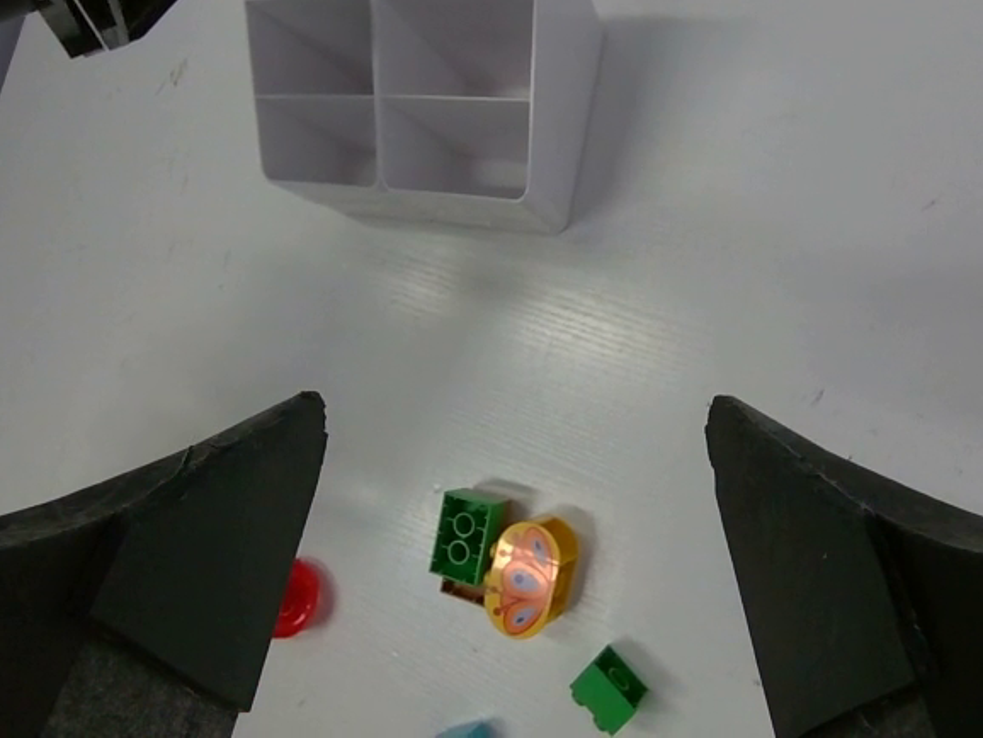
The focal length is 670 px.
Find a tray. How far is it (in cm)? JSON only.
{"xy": [567, 92], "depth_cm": 37.9}
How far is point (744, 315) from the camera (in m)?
0.374
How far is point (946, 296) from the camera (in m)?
0.338
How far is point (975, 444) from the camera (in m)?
0.324
